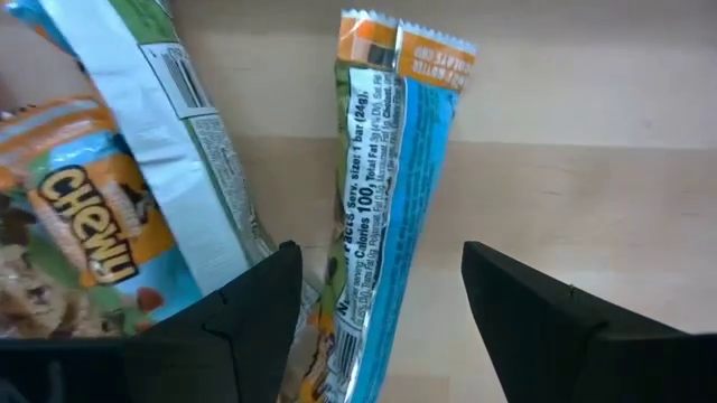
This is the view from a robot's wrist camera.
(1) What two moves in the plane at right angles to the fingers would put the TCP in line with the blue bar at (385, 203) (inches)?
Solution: Needs 0.1 inches left and 0.8 inches up to point at the blue bar at (385, 203).
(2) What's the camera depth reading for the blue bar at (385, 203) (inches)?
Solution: The blue bar at (385, 203) sits about 3.8 inches away.
